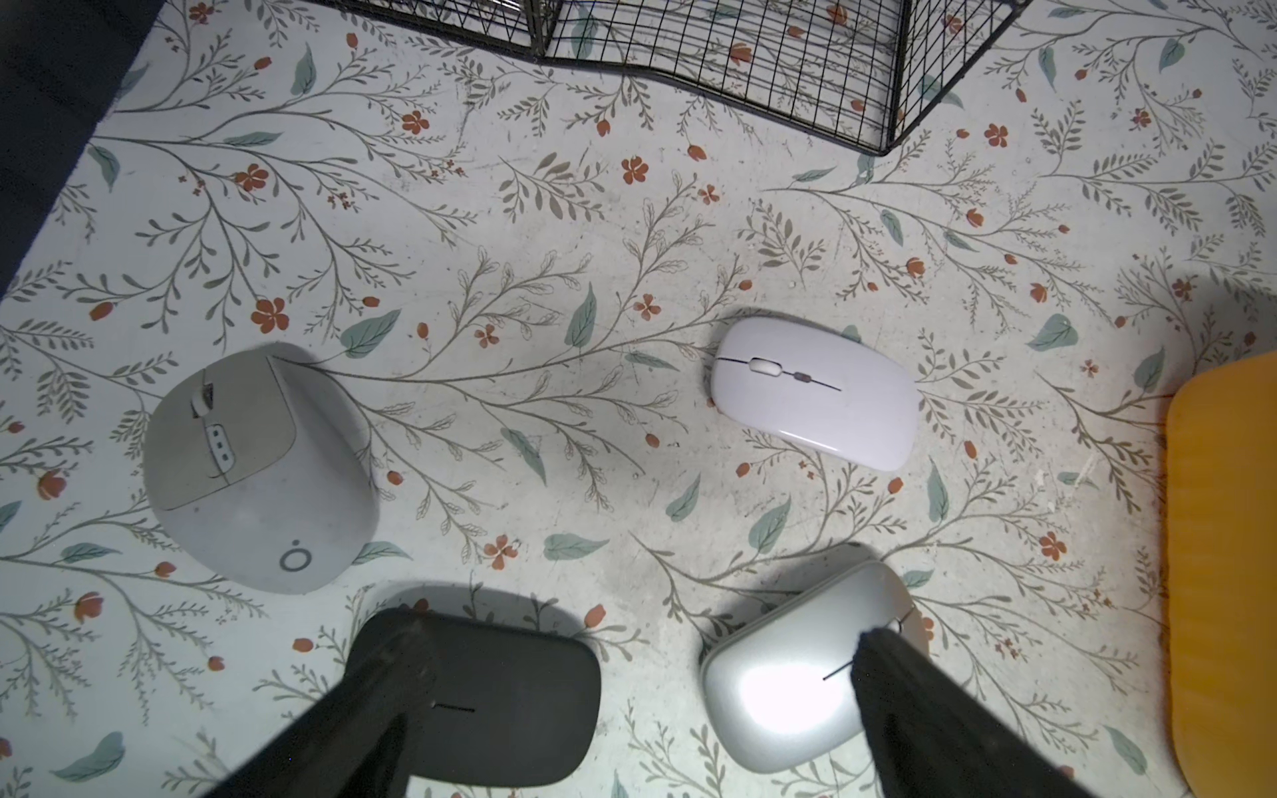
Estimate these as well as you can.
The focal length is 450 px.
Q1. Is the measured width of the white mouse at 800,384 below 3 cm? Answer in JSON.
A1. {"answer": false}

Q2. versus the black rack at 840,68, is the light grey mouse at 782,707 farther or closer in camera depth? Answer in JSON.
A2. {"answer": "closer"}

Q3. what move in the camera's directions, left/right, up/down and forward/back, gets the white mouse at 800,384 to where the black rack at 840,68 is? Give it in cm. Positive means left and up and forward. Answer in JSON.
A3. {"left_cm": -4.9, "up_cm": 19.0, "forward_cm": 6.6}

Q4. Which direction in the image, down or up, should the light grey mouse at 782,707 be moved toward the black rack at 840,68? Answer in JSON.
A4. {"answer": "up"}

